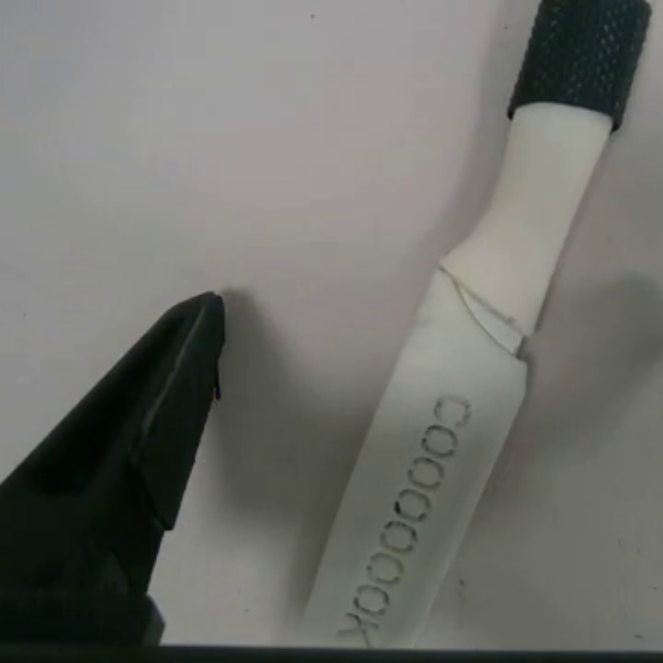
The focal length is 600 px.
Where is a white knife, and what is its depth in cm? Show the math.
Pixel: (452, 402)
Endpoints: (422, 302), (521, 342)
Apparent span = √((521 − 422)² + (342 − 302)²) = 107 px
Actual span ≈ 2.5 cm
Depth = focal length × actual span ÷ apparent span = 600 × 2.5 ÷ 107 = 14.0 cm
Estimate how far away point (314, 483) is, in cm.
14.9
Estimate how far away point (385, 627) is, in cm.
14.0
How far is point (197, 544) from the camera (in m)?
0.15
